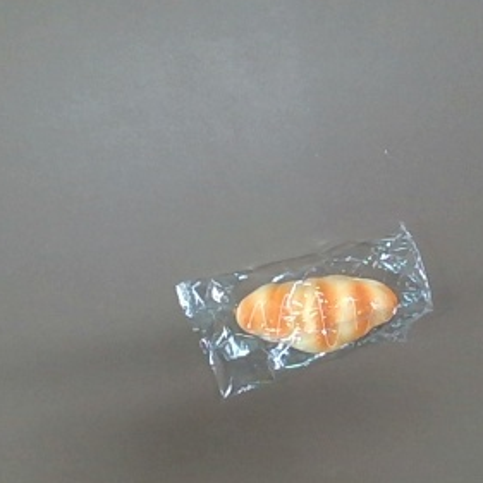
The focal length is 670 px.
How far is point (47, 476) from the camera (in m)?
0.586
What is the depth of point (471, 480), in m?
0.598
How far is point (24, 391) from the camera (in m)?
0.576
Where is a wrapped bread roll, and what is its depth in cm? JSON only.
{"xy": [313, 311], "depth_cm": 54.6}
